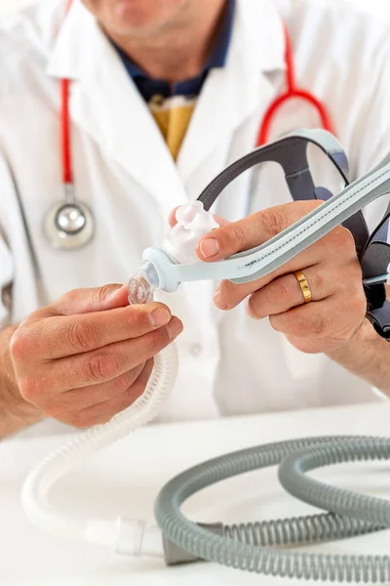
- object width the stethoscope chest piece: 45 mm
